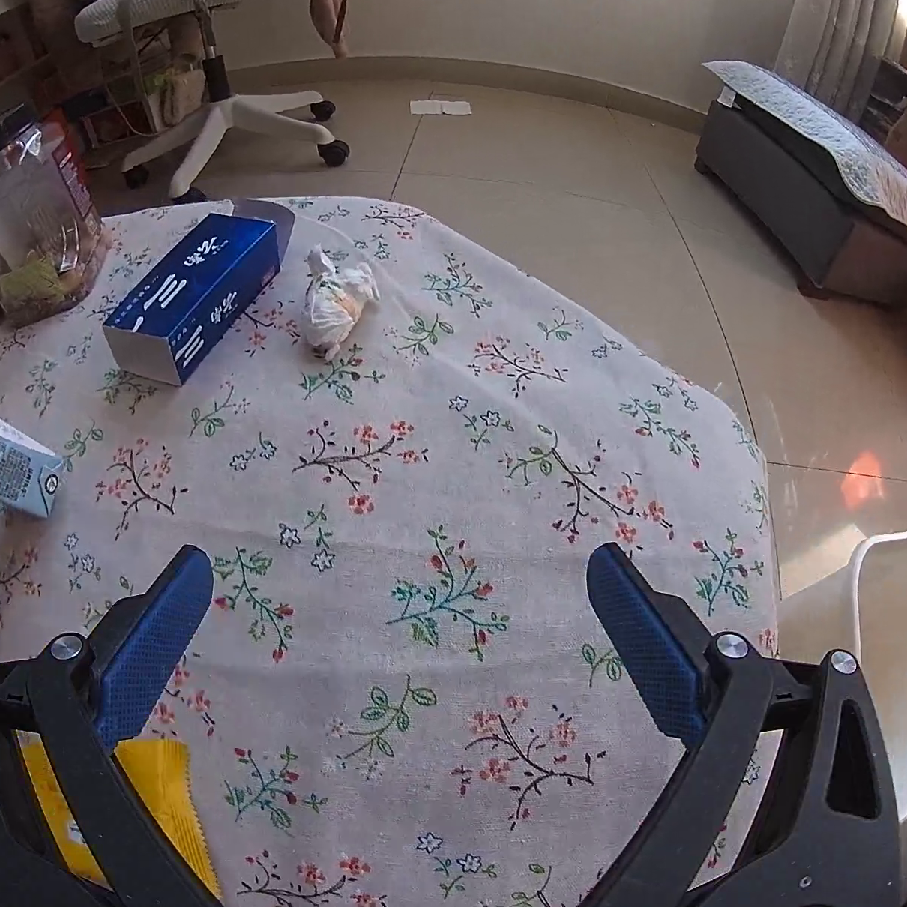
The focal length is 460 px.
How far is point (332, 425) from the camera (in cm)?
21.7
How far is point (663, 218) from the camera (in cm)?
78.8
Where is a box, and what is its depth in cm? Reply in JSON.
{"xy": [197, 297], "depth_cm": 21.5}
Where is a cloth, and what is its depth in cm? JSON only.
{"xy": [478, 458], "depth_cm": 20.8}
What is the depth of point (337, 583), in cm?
17.6
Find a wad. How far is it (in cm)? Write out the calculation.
Pixel: (336, 304)
Endpoints: (304, 301), (364, 307)
Size in pixels = √((364 − 304)² + (307 − 301)²) = 60 px
Real size ≈ 3.3 cm
Depth = focal length × real size / size in pixels = 460 × 3.3 / 60 = 25.3 cm
